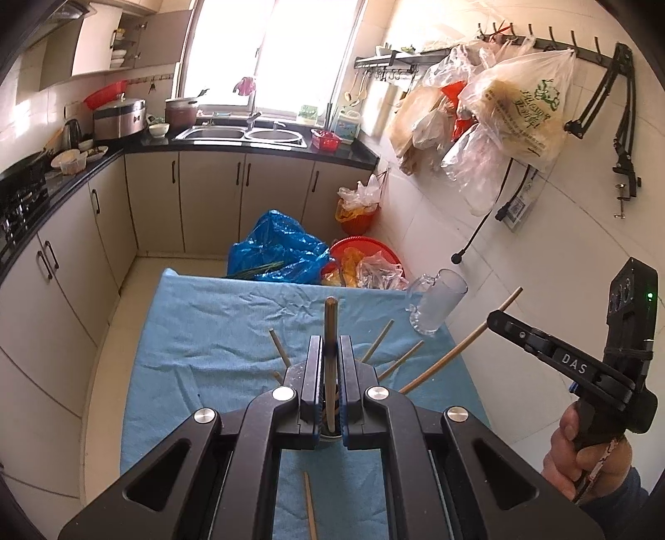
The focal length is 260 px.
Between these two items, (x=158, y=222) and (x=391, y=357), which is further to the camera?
(x=158, y=222)

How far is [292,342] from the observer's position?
0.48 metres

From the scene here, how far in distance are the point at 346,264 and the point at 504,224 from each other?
0.60 meters

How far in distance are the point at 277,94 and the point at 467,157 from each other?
1.50 meters

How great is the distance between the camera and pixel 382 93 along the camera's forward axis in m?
1.15

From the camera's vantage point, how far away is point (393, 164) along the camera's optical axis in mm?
1152

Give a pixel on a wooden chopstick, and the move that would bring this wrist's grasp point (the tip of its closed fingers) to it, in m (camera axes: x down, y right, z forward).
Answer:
(331,332), offset (-0.008, 0.001, -0.009)

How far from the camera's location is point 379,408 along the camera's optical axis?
0.241 ft

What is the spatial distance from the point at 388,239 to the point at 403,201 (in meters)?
0.21

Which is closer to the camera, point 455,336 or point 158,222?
point 455,336

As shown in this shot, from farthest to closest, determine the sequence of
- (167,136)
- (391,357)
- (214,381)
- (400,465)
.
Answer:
(167,136), (391,357), (214,381), (400,465)

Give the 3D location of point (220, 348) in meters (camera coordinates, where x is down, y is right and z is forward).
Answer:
(0.132, -0.202, 0.425)

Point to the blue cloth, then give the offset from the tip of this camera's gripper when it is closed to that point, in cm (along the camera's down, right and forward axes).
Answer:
(233, 332), offset (7.3, -18.6, 32.7)

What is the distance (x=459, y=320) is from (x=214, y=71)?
80.51 inches

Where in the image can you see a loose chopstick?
(310, 511)

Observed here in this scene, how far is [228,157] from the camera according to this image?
114.2 cm

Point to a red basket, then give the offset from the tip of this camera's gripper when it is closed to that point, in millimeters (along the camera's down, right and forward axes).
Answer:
(366,262), offset (-93, 143, 887)

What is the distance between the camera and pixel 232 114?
145.4 cm

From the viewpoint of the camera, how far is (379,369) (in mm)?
485

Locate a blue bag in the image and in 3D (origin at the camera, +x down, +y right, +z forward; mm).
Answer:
(279,249), at (-95, -182, 885)

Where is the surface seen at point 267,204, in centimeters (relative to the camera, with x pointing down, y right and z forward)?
(-41.0, -36.0, 138.8)

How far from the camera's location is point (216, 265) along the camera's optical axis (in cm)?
153.8
